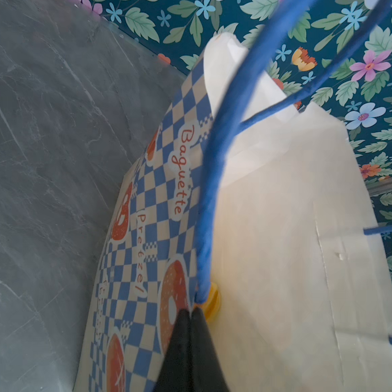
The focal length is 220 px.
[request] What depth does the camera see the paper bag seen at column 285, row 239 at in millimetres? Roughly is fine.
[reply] 244
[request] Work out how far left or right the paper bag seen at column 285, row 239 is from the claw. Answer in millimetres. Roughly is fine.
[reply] right by 101
